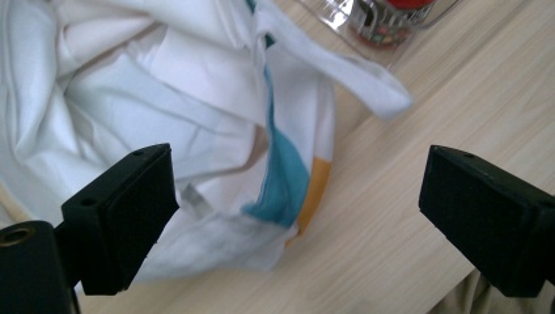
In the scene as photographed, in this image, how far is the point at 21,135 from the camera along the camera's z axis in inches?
9.12

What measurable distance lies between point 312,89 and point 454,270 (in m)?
0.19

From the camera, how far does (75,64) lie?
0.898 feet

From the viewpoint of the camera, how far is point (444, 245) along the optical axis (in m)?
0.24

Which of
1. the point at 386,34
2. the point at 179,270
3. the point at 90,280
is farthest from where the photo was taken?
the point at 386,34

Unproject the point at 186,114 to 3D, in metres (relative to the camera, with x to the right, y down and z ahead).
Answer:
(-0.089, -0.042, 0.278)

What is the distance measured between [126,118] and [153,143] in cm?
4.0

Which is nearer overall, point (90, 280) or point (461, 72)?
point (90, 280)

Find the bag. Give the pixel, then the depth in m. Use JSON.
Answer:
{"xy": [162, 98], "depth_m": 0.282}

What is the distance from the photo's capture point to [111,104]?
0.942ft

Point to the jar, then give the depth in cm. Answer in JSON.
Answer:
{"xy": [385, 17], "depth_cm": 22.4}

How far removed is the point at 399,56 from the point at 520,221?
9.50 inches

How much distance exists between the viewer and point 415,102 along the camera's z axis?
0.26 m

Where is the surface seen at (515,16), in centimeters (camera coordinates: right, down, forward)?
(22.2, -13.2, 26.5)

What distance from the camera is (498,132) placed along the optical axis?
25.0 cm

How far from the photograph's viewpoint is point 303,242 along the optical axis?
253 mm

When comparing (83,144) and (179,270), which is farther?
(83,144)

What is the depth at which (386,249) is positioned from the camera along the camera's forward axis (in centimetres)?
24.6

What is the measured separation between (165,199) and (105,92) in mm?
253
